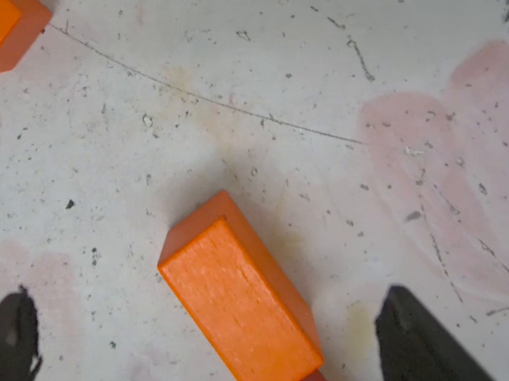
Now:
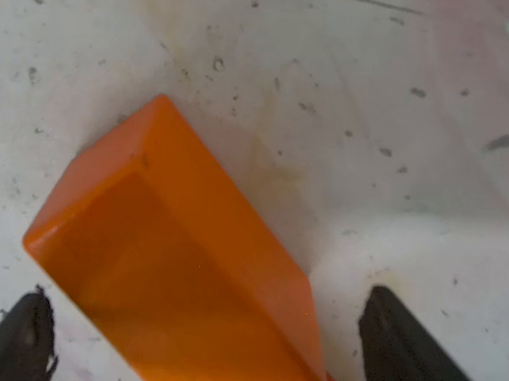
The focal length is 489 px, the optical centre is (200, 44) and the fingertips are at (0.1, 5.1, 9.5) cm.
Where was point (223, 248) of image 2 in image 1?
[263, 271]
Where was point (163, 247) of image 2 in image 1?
[233, 267]
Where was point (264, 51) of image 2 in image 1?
[279, 164]
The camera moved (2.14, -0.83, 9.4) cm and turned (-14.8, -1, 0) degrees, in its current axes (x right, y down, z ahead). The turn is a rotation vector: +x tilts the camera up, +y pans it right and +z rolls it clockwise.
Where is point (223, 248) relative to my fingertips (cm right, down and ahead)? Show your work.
Match in image 1: (263, 271)
Lens distortion: small, but non-square pixels can throw off triangulation
Estimated depth: about 9.4 cm
Right of the camera: about 0.4 cm
Down from the camera: about 3.7 cm
From the fingertips = (right, down, depth) - fingertips = (0.4, 3.7, 9.4) - (0.1, 5.1, 9.5) = (0.3, -1.4, -0.1) cm
Would the fingertips close on that exact spot? maybe
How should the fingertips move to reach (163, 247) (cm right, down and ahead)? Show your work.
Match in image 1: (233, 267)
Lens distortion: small, but non-square pixels can throw off triangulation
Estimated depth: about 8.9 cm
Right of the camera: about -0.7 cm
Down from the camera: about 3.4 cm
From the fingertips = (right, down, depth) - fingertips = (-0.7, 3.4, 8.9) - (0.1, 5.1, 9.5) = (-0.8, -1.7, -0.6) cm
Would the fingertips close on that exact spot? maybe
